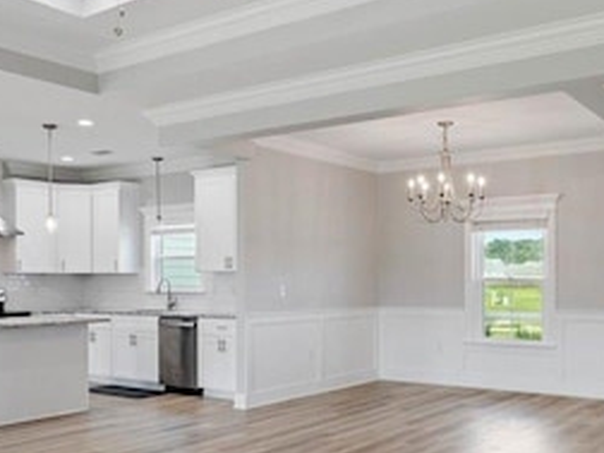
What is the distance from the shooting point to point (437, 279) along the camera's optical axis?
8772 millimetres

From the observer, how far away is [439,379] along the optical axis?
339 inches

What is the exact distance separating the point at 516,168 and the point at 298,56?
431 cm

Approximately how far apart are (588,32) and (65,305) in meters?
7.57

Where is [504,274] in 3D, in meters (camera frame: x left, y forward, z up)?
(-2.34, 8.32, -0.57)

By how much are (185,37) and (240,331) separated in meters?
3.35

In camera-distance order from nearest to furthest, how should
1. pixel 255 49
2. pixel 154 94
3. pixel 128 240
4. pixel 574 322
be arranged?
pixel 255 49
pixel 154 94
pixel 574 322
pixel 128 240

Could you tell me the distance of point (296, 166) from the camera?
8.08 metres

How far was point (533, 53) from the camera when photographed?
4.20 m

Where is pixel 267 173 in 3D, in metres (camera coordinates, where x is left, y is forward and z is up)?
(0.35, 7.67, 0.52)

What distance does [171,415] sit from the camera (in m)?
6.79

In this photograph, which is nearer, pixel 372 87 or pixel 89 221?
pixel 372 87

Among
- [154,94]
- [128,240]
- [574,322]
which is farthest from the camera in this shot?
[128,240]

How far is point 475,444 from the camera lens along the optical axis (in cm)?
542

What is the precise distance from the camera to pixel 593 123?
23.0 ft

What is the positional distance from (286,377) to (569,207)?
3540 mm

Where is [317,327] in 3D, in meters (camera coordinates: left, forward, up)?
(-0.19, 8.20, -1.15)

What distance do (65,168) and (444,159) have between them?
519cm

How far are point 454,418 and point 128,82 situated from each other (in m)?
3.96

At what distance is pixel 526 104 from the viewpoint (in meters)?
6.21

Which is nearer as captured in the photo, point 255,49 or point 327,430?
point 255,49

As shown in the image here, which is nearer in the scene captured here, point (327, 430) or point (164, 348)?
point (327, 430)

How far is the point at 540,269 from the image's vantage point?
8057 millimetres
